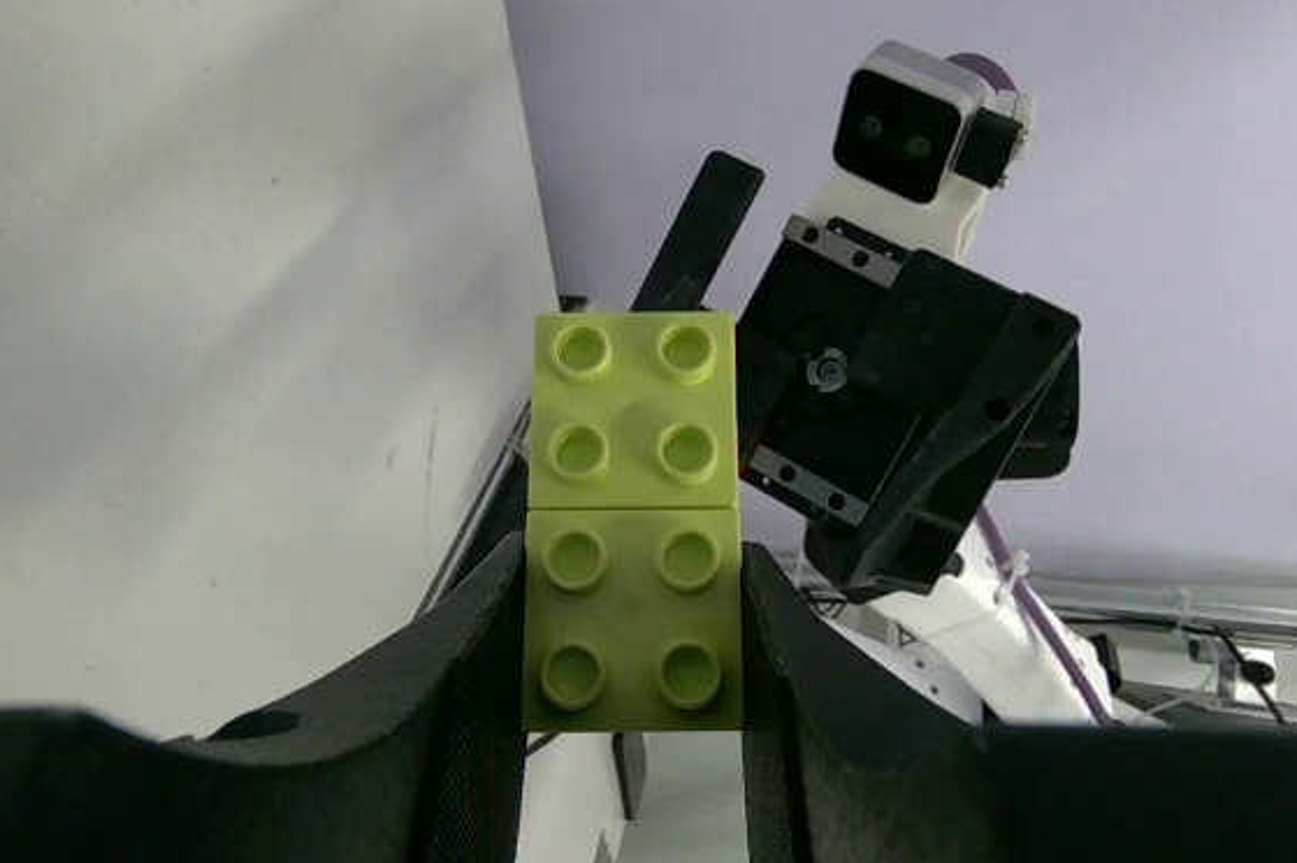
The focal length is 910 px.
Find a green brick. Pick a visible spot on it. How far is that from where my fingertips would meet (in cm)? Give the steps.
Where the fingertips would meet: at (640, 552), depth ≈ 14.9 cm
Green brick: at (636, 588), depth ≈ 12.6 cm
Ahead = object depth - fingertip depth = 12.6 - 14.9 = -2.3 cm
Right of the fingertips ≈ 0.0 cm
Down from the fingertips ≈ 0.2 cm
Total distance = sqrt(ahead^2 + right^2 + down^2) = sqrt((-2.3)^2 + 0.0^2 + 0.2^2) = 2.3 cm
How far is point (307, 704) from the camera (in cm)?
8.1
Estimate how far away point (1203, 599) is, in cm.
85.4
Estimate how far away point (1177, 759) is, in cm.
3.3
